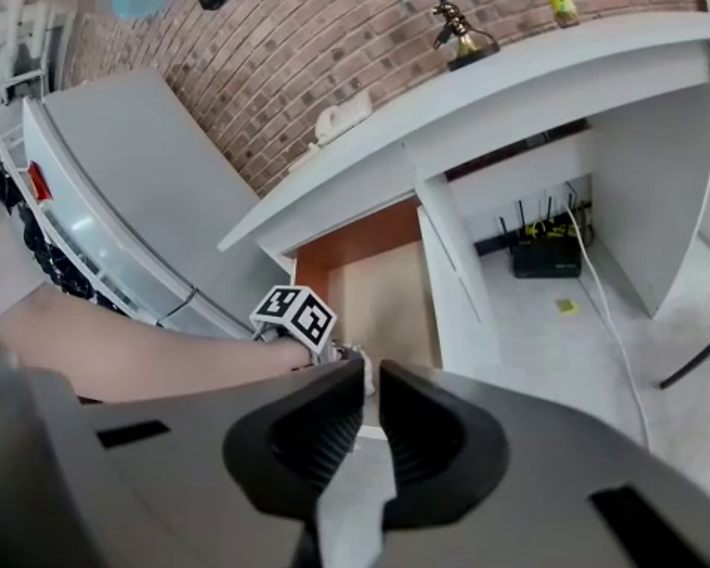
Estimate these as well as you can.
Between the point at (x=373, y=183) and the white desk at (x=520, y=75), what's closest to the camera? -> The white desk at (x=520, y=75).
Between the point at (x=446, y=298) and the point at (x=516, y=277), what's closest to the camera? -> The point at (x=446, y=298).
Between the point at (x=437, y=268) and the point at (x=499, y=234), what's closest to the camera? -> The point at (x=437, y=268).
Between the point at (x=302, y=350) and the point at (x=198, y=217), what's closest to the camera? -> The point at (x=302, y=350).
